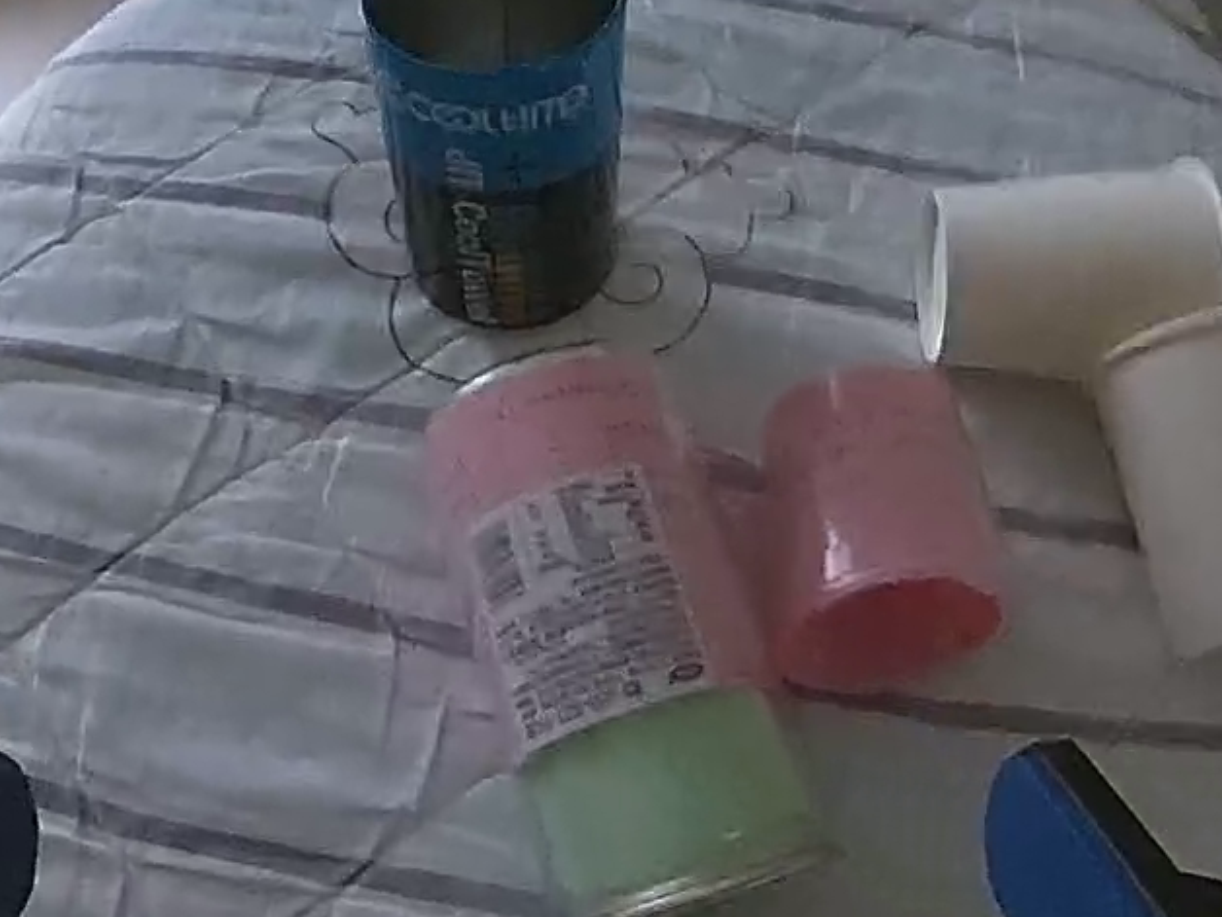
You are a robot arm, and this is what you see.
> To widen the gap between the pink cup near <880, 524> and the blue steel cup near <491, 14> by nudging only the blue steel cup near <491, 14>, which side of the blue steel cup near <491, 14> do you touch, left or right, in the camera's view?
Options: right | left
right
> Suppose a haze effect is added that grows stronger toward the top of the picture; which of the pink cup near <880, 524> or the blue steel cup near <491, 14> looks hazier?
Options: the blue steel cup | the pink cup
the blue steel cup
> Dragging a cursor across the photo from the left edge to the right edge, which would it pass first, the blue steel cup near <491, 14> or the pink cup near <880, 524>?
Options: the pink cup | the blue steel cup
the blue steel cup
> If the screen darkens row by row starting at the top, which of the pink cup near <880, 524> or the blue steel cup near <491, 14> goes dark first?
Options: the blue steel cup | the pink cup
the blue steel cup
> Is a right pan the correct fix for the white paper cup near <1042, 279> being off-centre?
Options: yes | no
yes
